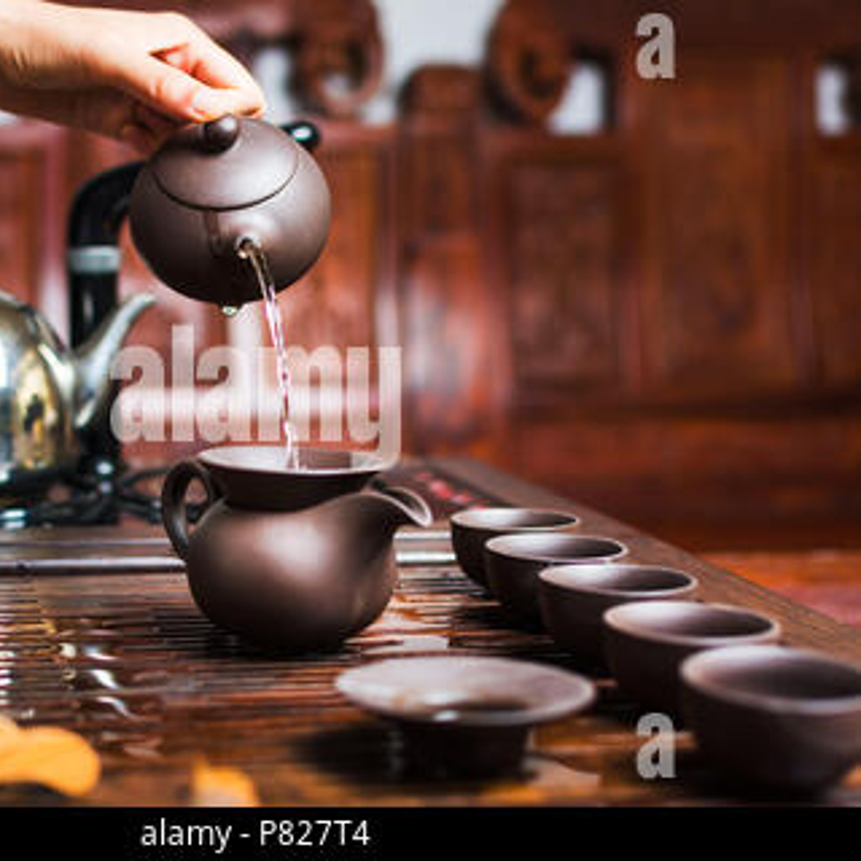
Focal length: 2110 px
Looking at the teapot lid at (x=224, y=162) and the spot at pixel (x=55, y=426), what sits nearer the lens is the teapot lid at (x=224, y=162).
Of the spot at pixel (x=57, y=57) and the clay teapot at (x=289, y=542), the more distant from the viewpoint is the spot at pixel (x=57, y=57).
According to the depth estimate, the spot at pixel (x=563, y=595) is 83.7 cm from the camera.
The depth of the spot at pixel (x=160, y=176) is 94.0 cm.
